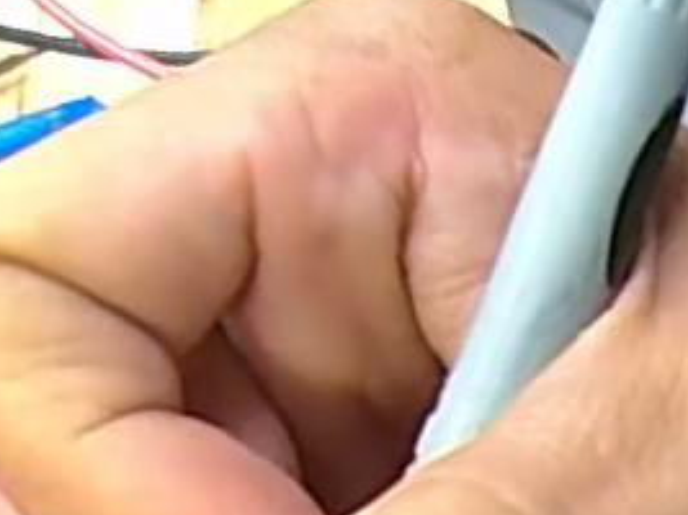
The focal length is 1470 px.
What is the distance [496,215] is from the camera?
0.417 feet

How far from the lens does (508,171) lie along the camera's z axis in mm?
128

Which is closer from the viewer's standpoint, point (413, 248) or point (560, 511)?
point (560, 511)

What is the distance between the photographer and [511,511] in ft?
0.326

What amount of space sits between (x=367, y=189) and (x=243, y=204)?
0.035 ft

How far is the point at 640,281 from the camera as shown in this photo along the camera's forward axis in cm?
12.2

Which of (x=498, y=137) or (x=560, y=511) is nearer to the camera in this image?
(x=560, y=511)

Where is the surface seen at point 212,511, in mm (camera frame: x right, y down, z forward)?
(-10, 19, 114)

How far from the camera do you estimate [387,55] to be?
128mm

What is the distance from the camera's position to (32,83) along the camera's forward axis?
328 millimetres

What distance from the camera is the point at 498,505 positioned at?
0.327 ft

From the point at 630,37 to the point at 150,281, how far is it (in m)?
0.045

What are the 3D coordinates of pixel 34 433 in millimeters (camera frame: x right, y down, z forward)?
(-23, 13, 115)

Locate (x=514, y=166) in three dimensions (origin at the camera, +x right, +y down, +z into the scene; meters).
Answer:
(0.015, -0.008, 0.128)

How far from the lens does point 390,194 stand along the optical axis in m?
0.127

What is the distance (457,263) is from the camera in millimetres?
128
